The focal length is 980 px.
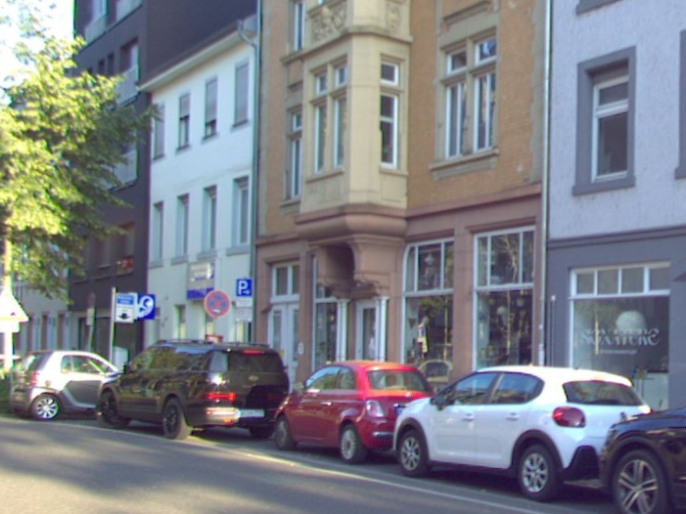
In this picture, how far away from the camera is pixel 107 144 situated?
27947 millimetres

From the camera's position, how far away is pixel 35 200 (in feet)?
90.9

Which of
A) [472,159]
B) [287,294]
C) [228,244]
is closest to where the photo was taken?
[472,159]

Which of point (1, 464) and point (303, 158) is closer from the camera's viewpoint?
point (1, 464)

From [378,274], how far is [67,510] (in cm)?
1169

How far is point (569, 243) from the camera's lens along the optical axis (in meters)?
16.4

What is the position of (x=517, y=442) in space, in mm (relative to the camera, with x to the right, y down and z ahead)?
(1936, 2009, 10701)

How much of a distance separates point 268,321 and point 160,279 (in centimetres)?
755

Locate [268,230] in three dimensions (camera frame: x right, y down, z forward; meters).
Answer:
(-1.84, -0.66, 26.77)

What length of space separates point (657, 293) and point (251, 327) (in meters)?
14.4

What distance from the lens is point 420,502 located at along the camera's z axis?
10.7 metres

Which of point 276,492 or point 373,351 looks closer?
point 276,492

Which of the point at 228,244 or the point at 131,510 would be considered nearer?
the point at 131,510

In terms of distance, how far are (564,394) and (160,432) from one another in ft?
30.3

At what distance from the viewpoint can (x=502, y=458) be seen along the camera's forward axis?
35.7ft

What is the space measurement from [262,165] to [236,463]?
13.8m

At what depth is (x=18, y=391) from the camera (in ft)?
78.0

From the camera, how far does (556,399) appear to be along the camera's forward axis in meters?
10.5

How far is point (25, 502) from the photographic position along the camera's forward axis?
10.6 metres

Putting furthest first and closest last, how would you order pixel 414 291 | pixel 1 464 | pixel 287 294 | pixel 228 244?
pixel 228 244 > pixel 287 294 > pixel 414 291 > pixel 1 464

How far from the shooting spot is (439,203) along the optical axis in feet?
65.6

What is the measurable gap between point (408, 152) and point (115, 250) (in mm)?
18605

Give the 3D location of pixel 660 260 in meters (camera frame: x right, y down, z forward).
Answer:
(4.89, 0.02, 14.59)
